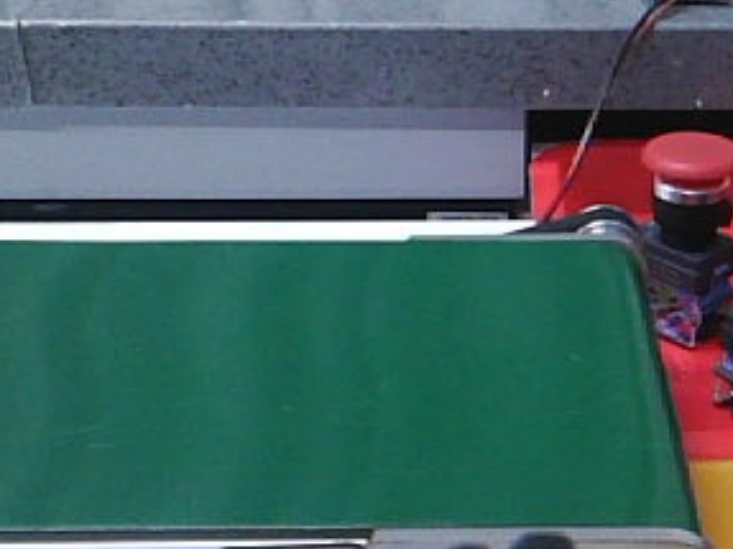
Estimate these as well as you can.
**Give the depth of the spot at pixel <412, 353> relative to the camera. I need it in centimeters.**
I'd say 35.6 cm.

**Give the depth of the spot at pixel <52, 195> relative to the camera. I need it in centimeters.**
I'd say 62.8 cm.

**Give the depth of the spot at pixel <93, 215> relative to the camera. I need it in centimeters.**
I'd say 62.8 cm.

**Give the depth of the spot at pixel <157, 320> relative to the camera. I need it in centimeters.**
I'd say 38.0 cm.

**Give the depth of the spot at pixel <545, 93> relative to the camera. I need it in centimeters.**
I'd say 55.8 cm.

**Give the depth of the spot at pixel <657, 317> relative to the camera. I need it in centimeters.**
I'd say 48.1 cm.

